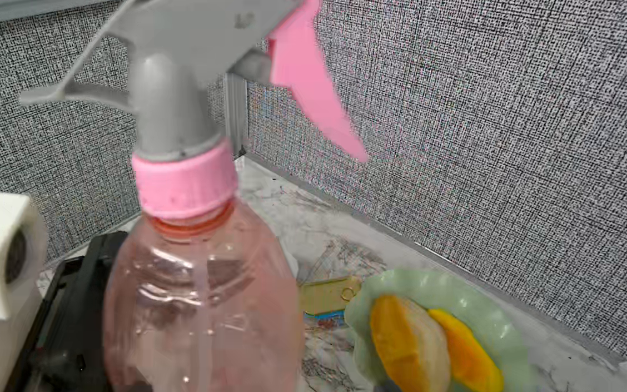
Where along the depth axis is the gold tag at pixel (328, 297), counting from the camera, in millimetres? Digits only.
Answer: 567
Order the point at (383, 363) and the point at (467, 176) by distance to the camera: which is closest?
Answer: point at (383, 363)
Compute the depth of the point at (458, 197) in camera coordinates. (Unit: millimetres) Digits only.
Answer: 671
